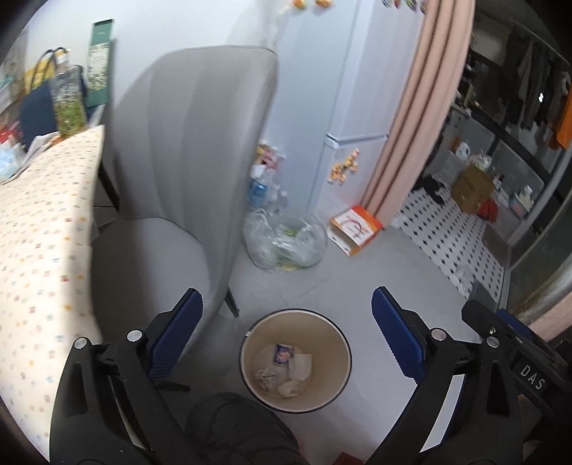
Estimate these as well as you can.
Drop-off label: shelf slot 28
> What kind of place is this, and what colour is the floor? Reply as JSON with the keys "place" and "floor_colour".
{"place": "indoor room", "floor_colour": "grey"}
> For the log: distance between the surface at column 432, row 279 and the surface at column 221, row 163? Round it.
134 cm
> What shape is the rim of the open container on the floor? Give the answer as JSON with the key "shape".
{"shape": "round"}
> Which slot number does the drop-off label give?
The label gives slot 28.
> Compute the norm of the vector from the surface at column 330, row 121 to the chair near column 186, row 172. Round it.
55 cm
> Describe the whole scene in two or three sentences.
A robot's dark gripper parts reach in from the bottom of the photo over a grey floor, where a round container holds a few small items. A grey chair and a table with a patterned cover are on the left, and a pinkish curtain hangs near a pale cabinet or fridge at the back. On the right, clothes hang above shelves with assorted things on them.
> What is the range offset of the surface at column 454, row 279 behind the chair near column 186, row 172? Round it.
69 cm
